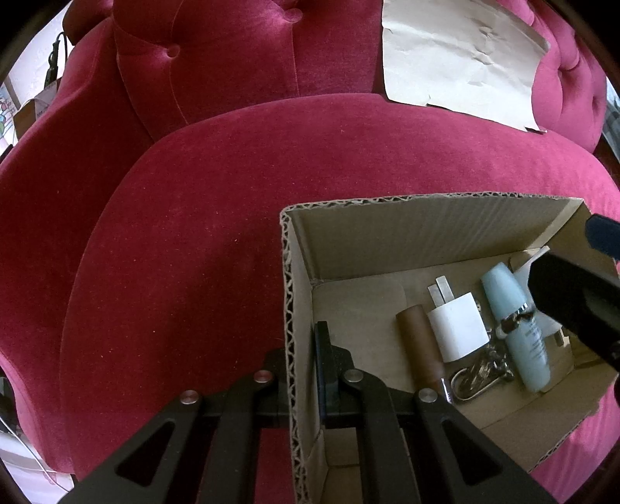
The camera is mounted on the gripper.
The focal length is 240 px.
Camera distance of the clasp at column 481, row 372, in m? Reply in plain English. Answer: I'd estimate 0.101 m.
The white charger plug at column 457, row 325 vs point column 167, row 308: is the first one farther from the camera? (Y/N) Answer: N
Who's farther from the camera here, point column 229, row 99 or the open cardboard box at column 426, row 232? Reply in plain English. Answer: Probably point column 229, row 99.
Find a brown tube and give the pixel. Answer: column 420, row 344
